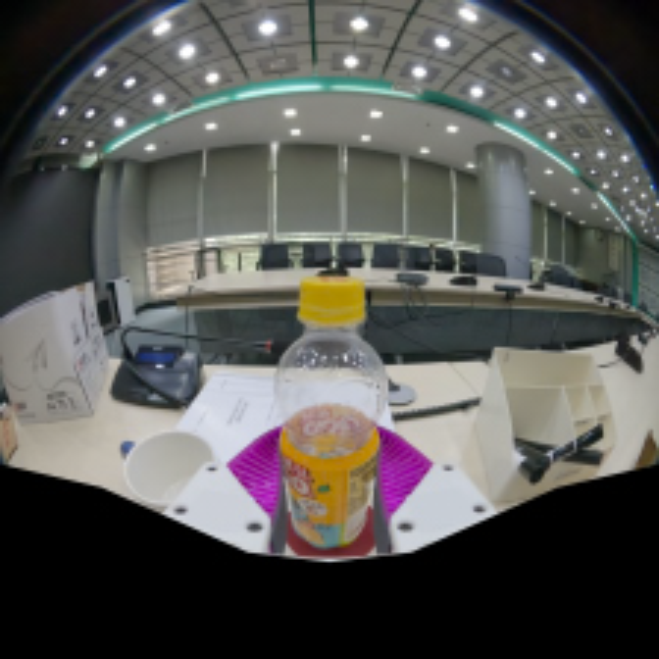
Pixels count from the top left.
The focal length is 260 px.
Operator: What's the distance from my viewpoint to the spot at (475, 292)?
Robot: approximately 146.5cm
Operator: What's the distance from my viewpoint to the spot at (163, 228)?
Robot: approximately 397.8cm
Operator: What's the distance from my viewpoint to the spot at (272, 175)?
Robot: approximately 417.6cm
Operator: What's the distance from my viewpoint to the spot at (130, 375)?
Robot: approximately 36.7cm
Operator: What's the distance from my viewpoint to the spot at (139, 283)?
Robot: approximately 387.8cm
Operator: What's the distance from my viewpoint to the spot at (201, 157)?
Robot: approximately 367.2cm
